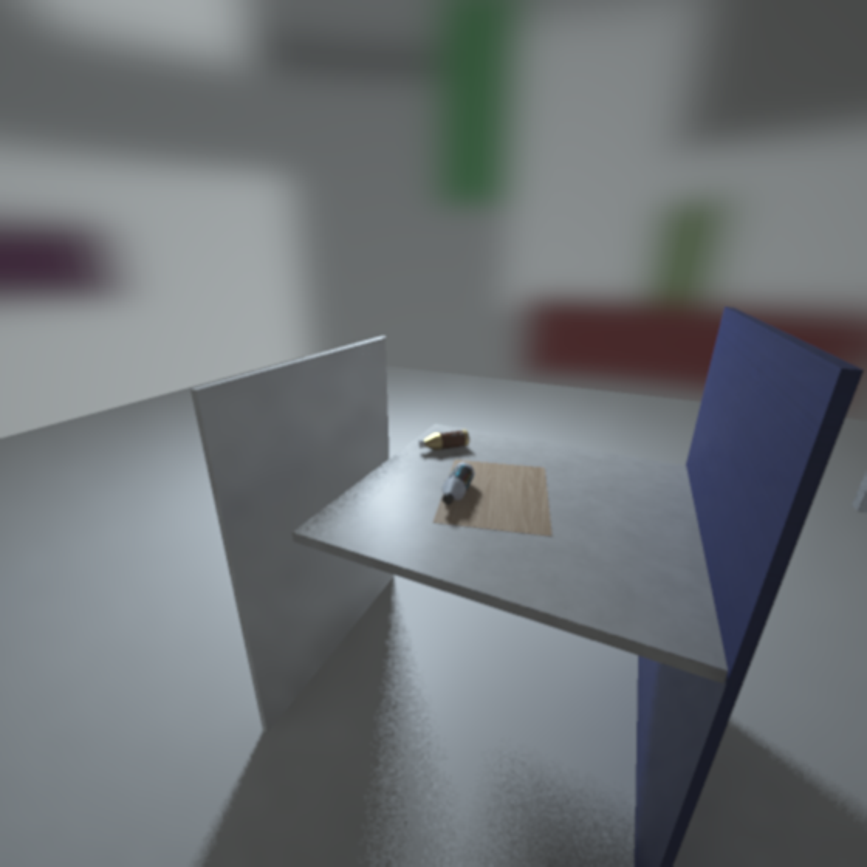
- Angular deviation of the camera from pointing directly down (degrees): 68°
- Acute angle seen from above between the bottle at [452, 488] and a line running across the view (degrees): 70°
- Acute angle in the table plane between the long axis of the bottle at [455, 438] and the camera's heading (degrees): 69°
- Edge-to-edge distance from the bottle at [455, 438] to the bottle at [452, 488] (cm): 20.0cm
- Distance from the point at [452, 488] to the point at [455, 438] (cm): 36.2cm
